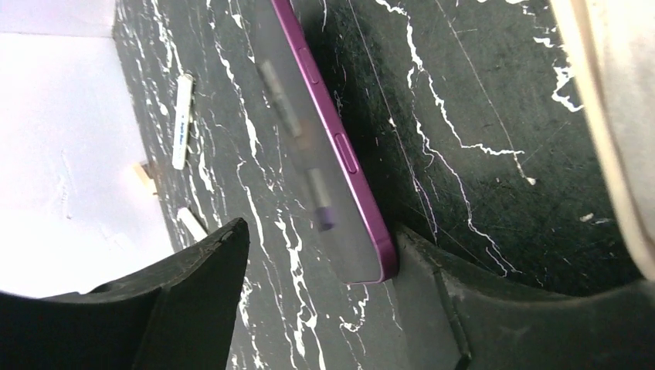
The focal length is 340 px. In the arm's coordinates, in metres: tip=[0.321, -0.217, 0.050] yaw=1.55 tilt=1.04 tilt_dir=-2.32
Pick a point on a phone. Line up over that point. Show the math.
Phone: pixel (355, 238)
Spot straight below the gripper: (330, 223)
Error right in the image ≈ 0.021 m
Error up in the image ≈ 0.001 m
Image right, in the arm's axes = (cos(yaw), sin(yaw)) = (cos(1.55), sin(1.55)) = (0.021, 1.000)
Image up, in the arm's axes = (-sin(yaw), cos(yaw)) = (-1.000, 0.021)
Move = error right × image right + error up × image up = 0.021 × (0.021, 1.000) + 0.001 × (-1.000, 0.021) = (-0.001, 0.021) m
Goal = tip + move = (0.321, -0.217) + (-0.001, 0.021) = (0.320, -0.196) m
Distance to move = √((-0.001)² + 0.021²) = 0.021 m
Lined up to begin with (within 0.02 m)? 0.021 ≥ 0.02, so no
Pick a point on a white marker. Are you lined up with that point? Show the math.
White marker: pixel (184, 80)
Spot straight below the gripper: (330, 223)
Error right in the image ≈ -0.235 m
Error up in the image ≈ 0.071 m
Image right, in the arm's axes = (cos(yaw), sin(yaw)) = (cos(1.55), sin(1.55)) = (0.021, 1.000)
Image up, in the arm's axes = (-sin(yaw), cos(yaw)) = (-1.000, 0.021)
Move = error right × image right + error up × image up = -0.235 × (0.021, 1.000) + 0.071 × (-1.000, 0.021) = (-0.076, -0.234) m
Goal = tip + move = (0.321, -0.217) + (-0.076, -0.234) = (0.245, -0.451) m
Distance to move = √((-0.076)² + (-0.234)²) = 0.246 m
Lined up (within 0.02 m)? 0.246 ≥ 0.02, so no
